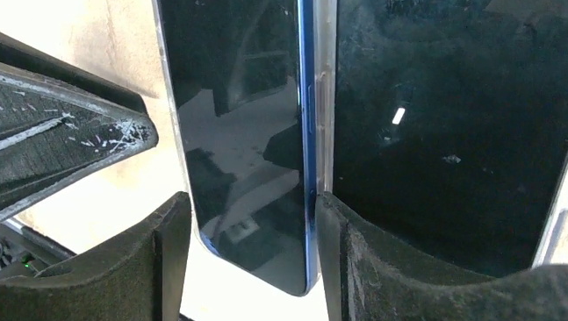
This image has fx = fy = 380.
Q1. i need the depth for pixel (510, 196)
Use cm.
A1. Approximately 12.2 centimeters.

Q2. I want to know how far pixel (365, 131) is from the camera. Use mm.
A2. 136 millimeters or so.

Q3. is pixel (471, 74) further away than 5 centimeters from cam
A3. Yep.

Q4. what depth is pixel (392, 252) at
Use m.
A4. Somewhere near 0.089 meters.

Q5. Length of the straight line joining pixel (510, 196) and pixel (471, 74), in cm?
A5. About 4.0 centimeters apart.

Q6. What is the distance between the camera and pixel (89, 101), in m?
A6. It's about 0.132 meters away.

